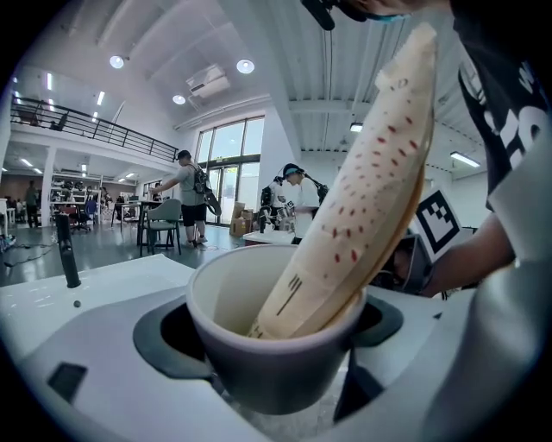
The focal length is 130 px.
How much distance separates the camera from the point at [189, 261] (feet)? 4.8 feet
I want to know how far the point at [320, 110] is from the camera. (Unit: feet) 5.4 feet
The point at [247, 115] is how far from the camera (feet)? 13.6 feet
Estimate how far from the lens the point at [275, 114] is. (Unit: feet) 12.2 feet
quick q: the point at [216, 225] under 13 feet from the cam? True or false? false
how far apart the point at [189, 261] and the point at [247, 115]
(Unit: feet) 17.5 feet
What's the as-the-crow-flies distance from the point at [320, 110] to the point at [237, 113] (feet)? 13.4 feet
